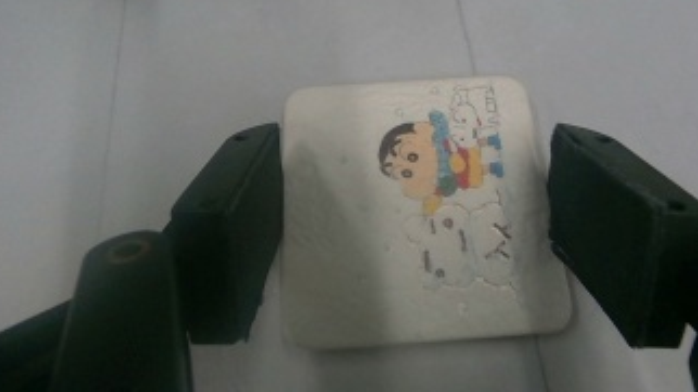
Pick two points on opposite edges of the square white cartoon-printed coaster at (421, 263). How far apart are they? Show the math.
Real size ≈ 5.8 cm
Edge pixels: (411, 83), (428, 340)
Size in the image = √((428 − 411)² + (340 − 83)²) = 258 px
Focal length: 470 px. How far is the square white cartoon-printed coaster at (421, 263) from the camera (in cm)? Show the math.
Distance from the camera = focal length × real size ÷ size in the image = 470 × 5.8 ÷ 258 = 10.6 cm
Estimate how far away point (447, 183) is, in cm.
10.5
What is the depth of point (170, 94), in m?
0.120
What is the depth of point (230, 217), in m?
0.066
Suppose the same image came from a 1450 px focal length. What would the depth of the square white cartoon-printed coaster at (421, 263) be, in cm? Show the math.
Distance from the camera = focal length × real size ÷ size in the image = 1450 × 5.8 ÷ 258 = 32.6 cm
